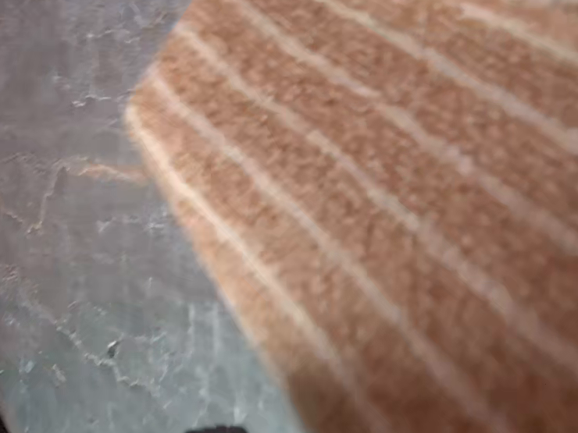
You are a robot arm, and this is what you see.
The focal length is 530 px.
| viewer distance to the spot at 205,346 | 19 centimeters. |
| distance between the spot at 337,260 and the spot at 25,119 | 25 centimeters. |
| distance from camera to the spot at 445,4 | 10 centimeters. |
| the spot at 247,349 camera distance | 18 centimeters. |
